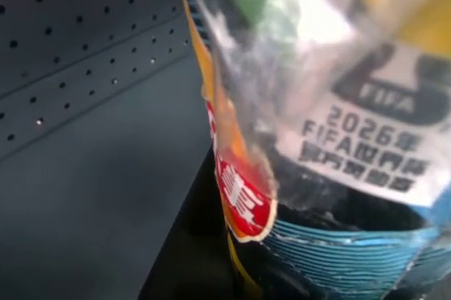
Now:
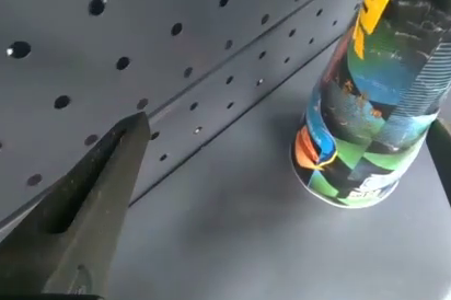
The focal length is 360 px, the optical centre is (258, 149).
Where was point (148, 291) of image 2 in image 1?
[51, 181]
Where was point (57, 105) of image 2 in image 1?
[10, 45]
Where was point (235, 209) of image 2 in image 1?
[113, 140]
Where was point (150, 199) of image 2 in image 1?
[54, 132]
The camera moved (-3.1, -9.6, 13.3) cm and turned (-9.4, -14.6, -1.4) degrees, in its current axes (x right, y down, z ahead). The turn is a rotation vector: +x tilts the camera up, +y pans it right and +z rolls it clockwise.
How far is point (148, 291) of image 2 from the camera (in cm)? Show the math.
Match in image 1: (51, 181)
Lens distortion: small
Corrected for the turn = (51, 181) rotated by (9.4, 14.6, 1.4) degrees = (160, 118)
Disparity in y = 118 - 291 = -173 px
Pixels from centre = 118 - 149 = -31 px
Depth = (focal length · move down - pixels from centre · move ahead) / disparity = (360 · (-9.6) - (-31) · 13.3) / (-173) = (-3456 - (-412.3)) / (-173) = -3043.7 / (-173) = 17.6 cm
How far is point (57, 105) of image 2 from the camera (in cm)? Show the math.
Match in image 1: (10, 45)
Lens distortion: small
Corrected for the turn = (10, 45) rotated by (9.4, 14.6, 1.4) degrees = (120, -9)
Disparity in y = -9 - 105 = -114 px
Pixels from centre = -9 - 149 = -158 px
Depth = (focal length · move down - pixels from centre · move ahead) / disparity = (360 · (-9.6) - (-158) · 13.3) / (-114) = (-3456 - (-2101.4)) / (-114) = -1354.6 / (-114) = 11.9 cm
